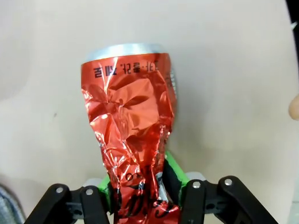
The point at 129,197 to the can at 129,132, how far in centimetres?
3.5 cm
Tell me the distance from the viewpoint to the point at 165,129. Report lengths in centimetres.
10.7 cm
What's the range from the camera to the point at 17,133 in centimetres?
15.9 cm
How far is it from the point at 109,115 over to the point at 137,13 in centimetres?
8.6 cm
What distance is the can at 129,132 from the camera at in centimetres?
10.2 cm
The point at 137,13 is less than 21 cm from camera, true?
Yes
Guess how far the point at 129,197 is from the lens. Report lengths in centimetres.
10.5 cm
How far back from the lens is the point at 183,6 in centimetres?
14.2 cm
